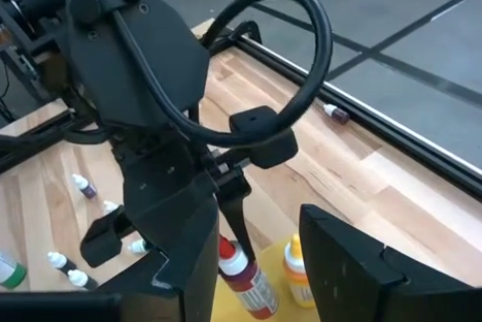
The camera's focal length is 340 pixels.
How far to go forward till I'm level with the red-topped bottle? Measure in cm. Digits only. Answer: 14.4
How far apart sideways are the gripper tips and the red-topped bottle, and in what direction? Measure in cm. Digits only. Positive means right. Answer: -0.3
What vertical correction in the tool frame aligns the tool tip with the red-topped bottle? Measure in cm. Digits only. Positive means up. Answer: -13.8
